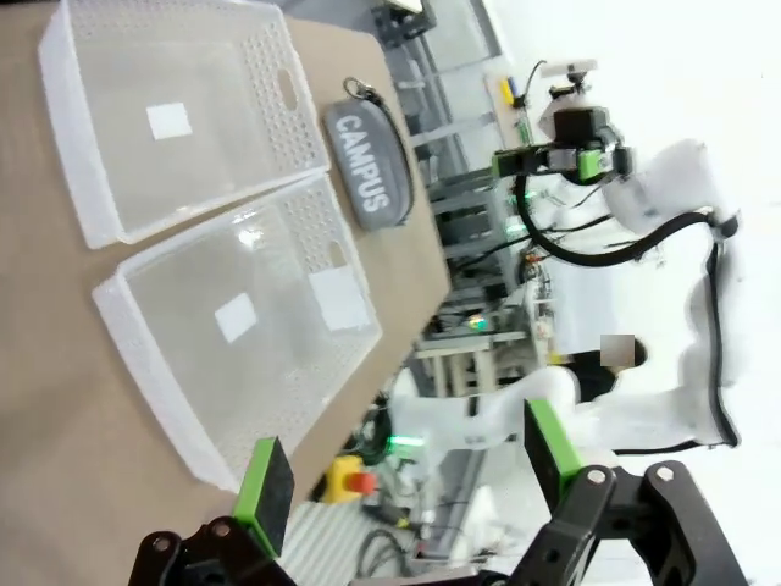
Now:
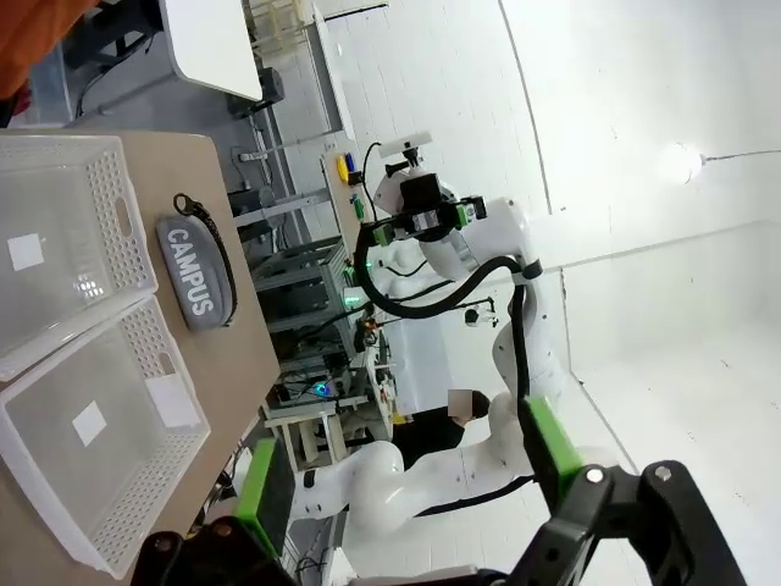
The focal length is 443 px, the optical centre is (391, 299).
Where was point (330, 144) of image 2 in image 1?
[487, 71]
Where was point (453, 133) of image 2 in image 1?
[614, 65]
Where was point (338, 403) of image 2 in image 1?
[493, 338]
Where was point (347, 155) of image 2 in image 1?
[509, 79]
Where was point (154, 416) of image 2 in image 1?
[315, 318]
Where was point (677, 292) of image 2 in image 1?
out of view
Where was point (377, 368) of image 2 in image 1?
[537, 302]
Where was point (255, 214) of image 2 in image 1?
[416, 138]
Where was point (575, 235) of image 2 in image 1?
[738, 181]
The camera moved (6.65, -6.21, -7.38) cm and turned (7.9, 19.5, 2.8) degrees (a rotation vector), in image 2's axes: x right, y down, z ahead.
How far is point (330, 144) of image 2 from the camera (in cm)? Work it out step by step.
Match in image 1: (487, 71)
Lens distortion: too large to triangulate
Depth ≈ 366.2 cm
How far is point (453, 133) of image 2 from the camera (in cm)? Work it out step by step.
Match in image 1: (614, 65)
Lens distortion: too large to triangulate
Depth ≈ 360.2 cm
